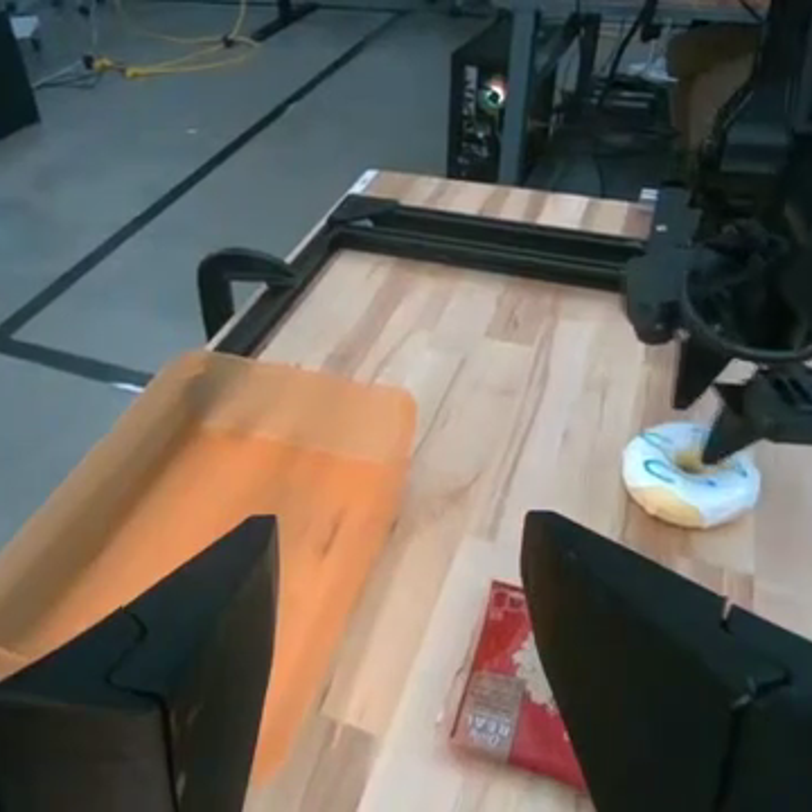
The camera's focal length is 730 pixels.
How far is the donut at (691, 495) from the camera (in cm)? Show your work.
Physical size ≈ 8.4 cm
Edges: (623, 475), (758, 475)
Size in pixels = 758 - 623 = 135 px
Depth = focal length * physical size / size in pixels = 730 * 8.4 / 135 = 45.4 cm
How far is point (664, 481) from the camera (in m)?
0.470
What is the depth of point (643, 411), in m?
0.561
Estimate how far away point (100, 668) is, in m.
0.062
